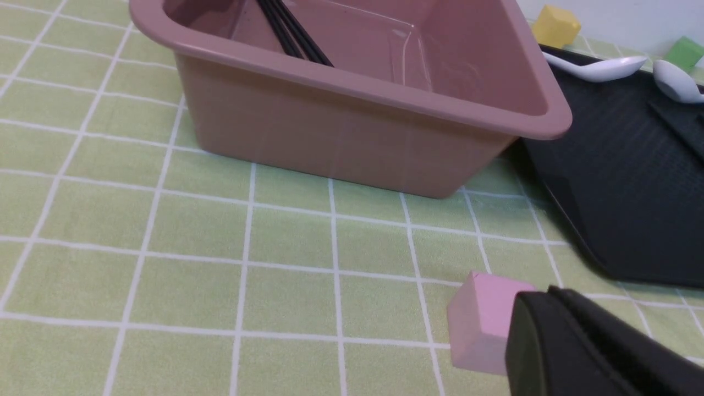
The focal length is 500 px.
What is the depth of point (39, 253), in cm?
22.7
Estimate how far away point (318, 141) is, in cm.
27.8
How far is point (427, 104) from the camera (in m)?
0.239
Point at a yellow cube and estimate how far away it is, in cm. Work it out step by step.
Pixel: (556, 26)
Edge pixels: (535, 22), (577, 33)
Size in the image = sqrt((577 - 535)^2 + (33 - 22)^2) = 43 px
Real size: about 4.7 cm
Distance from the camera = focal length * real size / size in the image = 500 * 4.7 / 43 = 54.7 cm
